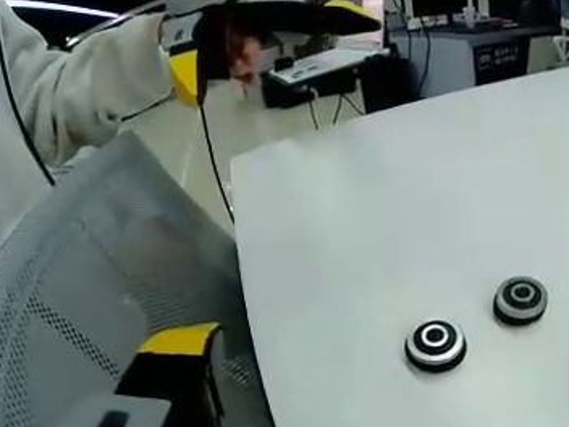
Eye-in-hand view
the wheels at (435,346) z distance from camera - 208mm
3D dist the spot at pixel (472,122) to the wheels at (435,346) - 490mm
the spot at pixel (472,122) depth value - 543mm
